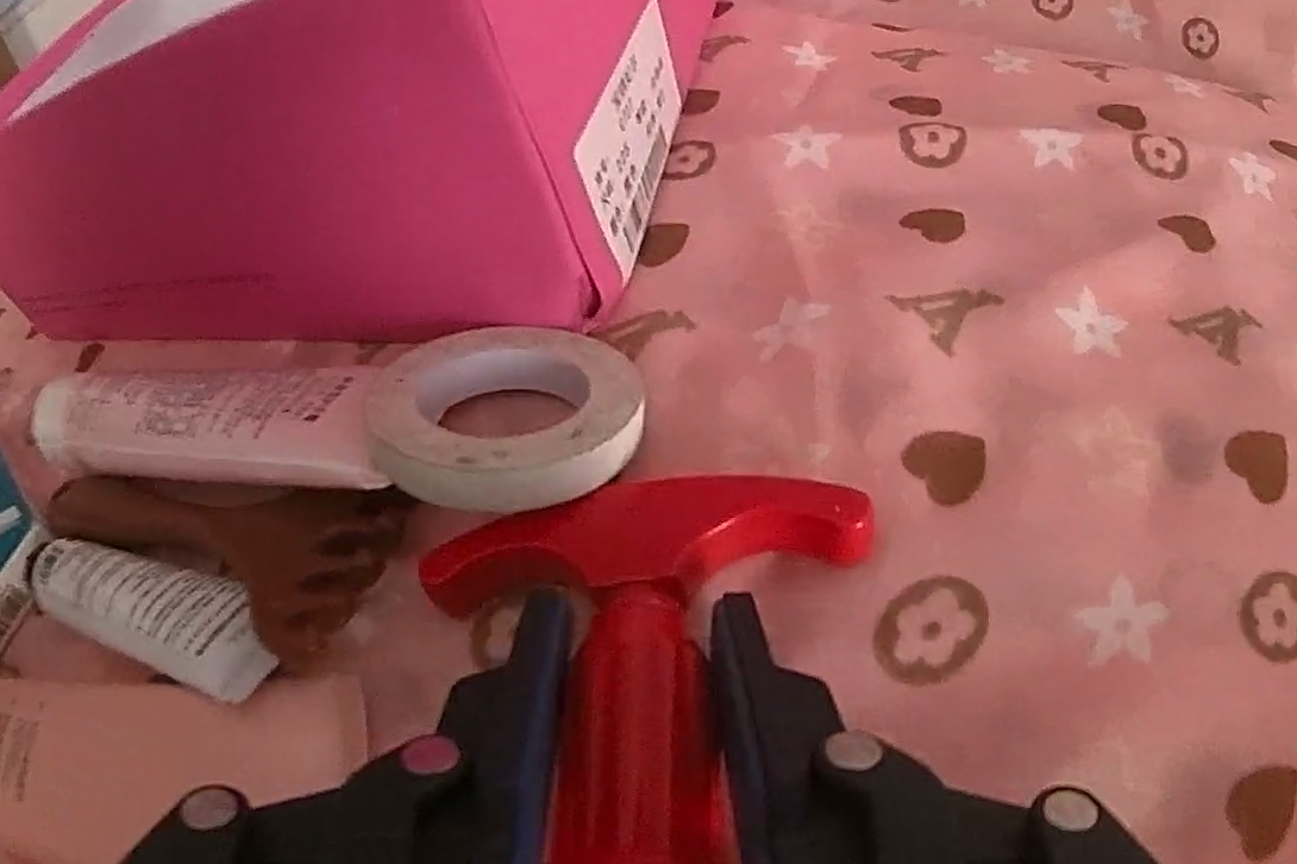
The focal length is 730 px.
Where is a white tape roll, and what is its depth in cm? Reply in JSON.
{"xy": [549, 465], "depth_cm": 13.4}
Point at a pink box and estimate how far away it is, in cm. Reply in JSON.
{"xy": [390, 100], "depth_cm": 12.5}
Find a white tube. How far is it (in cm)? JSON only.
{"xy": [179, 621], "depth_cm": 13.4}
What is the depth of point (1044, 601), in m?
0.118
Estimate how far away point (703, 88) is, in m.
0.242
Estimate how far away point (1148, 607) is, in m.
0.111
